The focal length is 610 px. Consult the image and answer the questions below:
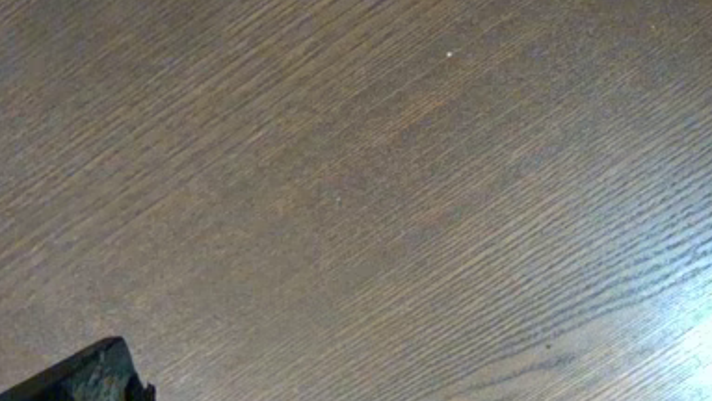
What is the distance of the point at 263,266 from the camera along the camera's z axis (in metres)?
0.286

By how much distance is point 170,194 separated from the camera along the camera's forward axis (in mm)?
285

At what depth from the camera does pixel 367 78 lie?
0.875 feet

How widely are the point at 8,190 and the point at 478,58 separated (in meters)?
0.222

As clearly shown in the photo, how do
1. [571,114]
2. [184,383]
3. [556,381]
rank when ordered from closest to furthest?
[571,114], [556,381], [184,383]

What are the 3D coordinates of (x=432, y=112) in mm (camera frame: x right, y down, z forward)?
(34, -39, 266)

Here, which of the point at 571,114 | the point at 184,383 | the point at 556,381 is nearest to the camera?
the point at 571,114

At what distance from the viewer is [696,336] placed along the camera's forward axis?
26.9 centimetres

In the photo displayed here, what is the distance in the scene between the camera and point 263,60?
0.888 ft

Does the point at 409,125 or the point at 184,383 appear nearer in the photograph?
the point at 409,125

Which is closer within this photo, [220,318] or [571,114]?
[571,114]

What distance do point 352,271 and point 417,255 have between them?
0.031 metres

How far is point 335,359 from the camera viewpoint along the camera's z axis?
29.0cm

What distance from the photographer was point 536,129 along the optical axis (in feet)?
0.858

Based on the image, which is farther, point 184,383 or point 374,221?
point 184,383

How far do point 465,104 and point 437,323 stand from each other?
10.2 cm

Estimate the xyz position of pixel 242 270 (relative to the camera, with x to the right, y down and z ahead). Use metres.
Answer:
(-0.051, 0.031, 0.288)

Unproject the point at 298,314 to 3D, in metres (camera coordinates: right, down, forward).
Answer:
(-0.025, 0.052, 0.288)

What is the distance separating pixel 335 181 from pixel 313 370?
90 mm

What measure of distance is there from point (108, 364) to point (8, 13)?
247mm

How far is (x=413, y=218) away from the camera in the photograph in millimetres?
275

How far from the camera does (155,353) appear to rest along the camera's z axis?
29.9cm

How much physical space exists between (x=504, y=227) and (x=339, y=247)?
7.6cm
